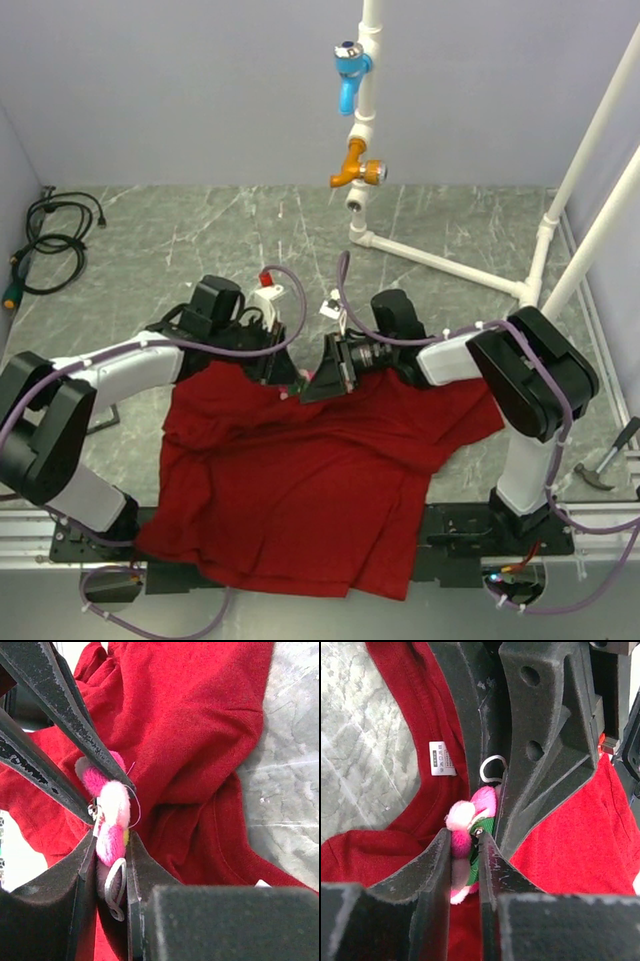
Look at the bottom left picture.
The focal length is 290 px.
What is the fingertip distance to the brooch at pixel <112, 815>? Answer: 0.048 m
